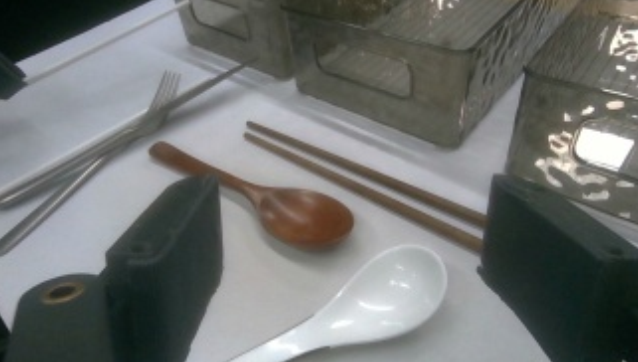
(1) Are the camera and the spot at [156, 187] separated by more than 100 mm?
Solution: Yep
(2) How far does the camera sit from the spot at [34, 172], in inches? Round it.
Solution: 13 in
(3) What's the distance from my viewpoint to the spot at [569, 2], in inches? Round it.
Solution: 15 in
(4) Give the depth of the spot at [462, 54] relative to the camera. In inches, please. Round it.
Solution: 10 in
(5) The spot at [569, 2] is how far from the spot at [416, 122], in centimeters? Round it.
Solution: 21 cm
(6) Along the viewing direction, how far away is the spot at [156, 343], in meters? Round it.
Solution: 0.07 m
